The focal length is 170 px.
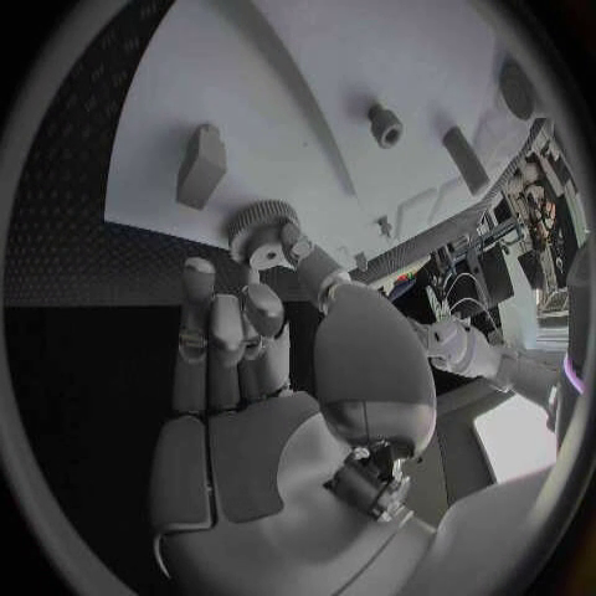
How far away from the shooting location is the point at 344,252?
233 millimetres

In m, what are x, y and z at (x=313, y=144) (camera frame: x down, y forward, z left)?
(-0.068, 0.078, -0.011)

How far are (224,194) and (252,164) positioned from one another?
2.4cm

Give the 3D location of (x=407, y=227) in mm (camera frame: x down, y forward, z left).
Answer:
(-86, 216, -177)

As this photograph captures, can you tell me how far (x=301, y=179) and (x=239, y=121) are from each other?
5.2 cm

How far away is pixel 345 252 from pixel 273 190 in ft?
0.51

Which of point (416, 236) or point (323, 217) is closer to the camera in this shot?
point (323, 217)

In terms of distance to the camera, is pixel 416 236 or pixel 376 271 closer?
pixel 416 236

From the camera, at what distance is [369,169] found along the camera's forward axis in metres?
0.09

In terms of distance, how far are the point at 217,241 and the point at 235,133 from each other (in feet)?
0.26

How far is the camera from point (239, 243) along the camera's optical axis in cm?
11.7

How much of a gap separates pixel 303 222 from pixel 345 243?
0.10m

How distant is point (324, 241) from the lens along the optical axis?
19.1 centimetres

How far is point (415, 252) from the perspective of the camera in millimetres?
436

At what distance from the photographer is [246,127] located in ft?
0.20

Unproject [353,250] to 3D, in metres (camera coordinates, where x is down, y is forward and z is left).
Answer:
(-0.059, 0.249, -0.094)

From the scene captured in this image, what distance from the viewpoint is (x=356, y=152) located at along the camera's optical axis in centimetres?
7.7

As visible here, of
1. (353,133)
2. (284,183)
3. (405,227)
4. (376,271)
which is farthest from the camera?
(376,271)

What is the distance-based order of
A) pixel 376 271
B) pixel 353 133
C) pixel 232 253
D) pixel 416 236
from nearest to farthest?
pixel 353 133 < pixel 232 253 < pixel 416 236 < pixel 376 271

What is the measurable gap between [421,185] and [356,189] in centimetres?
9.5

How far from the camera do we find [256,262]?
12.9cm

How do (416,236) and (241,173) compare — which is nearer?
(241,173)

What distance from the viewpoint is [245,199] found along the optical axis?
9.9cm
